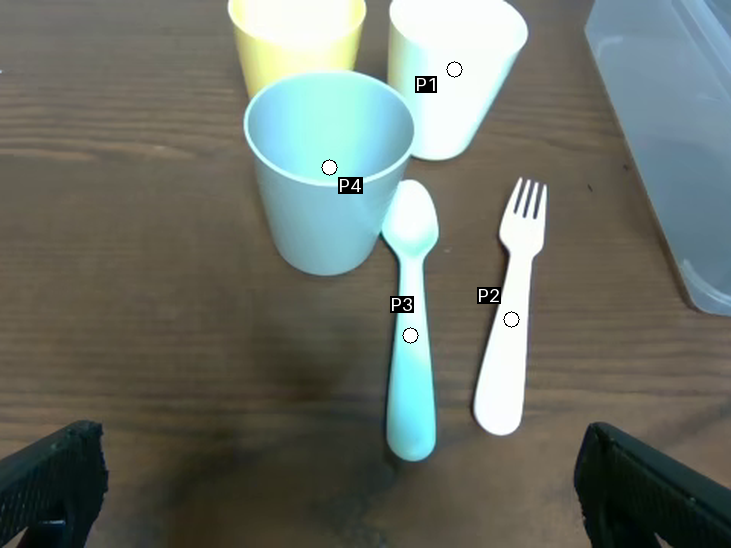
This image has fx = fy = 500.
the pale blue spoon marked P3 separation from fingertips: 16 centimetres
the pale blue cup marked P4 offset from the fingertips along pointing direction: 20 centimetres
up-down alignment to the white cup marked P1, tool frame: 6 centimetres up
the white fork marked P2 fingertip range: 19 centimetres
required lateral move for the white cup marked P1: right
